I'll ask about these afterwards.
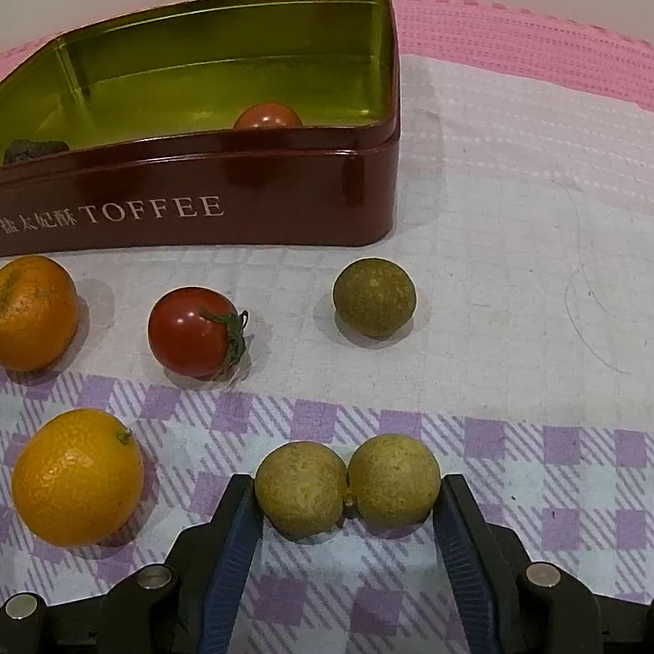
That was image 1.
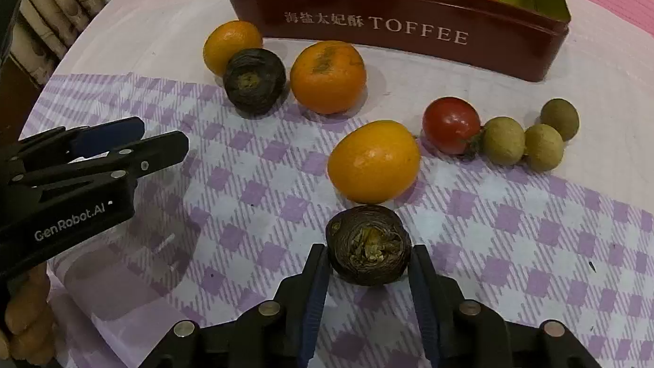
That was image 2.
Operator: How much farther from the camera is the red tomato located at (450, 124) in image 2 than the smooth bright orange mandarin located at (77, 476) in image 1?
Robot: 2.7 cm
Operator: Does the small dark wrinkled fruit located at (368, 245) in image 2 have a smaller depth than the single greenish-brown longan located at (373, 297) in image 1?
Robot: Yes
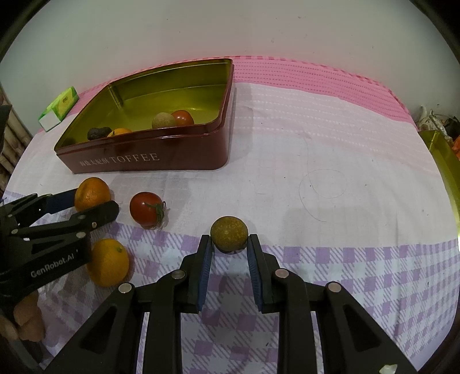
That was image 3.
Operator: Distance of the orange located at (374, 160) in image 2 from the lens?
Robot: 11.4 cm
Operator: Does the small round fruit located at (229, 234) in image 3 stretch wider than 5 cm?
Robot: No
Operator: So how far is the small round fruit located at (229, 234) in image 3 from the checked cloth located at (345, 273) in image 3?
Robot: 9.8 cm
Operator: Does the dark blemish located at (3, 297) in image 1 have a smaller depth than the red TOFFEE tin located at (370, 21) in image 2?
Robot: Yes
